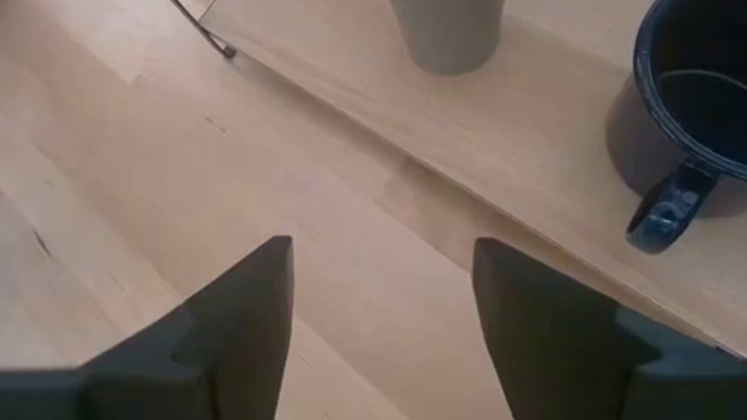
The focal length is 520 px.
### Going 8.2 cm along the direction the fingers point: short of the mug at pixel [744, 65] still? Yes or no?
Yes

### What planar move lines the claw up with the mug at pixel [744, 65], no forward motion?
20.1 cm right and 1.6 cm up

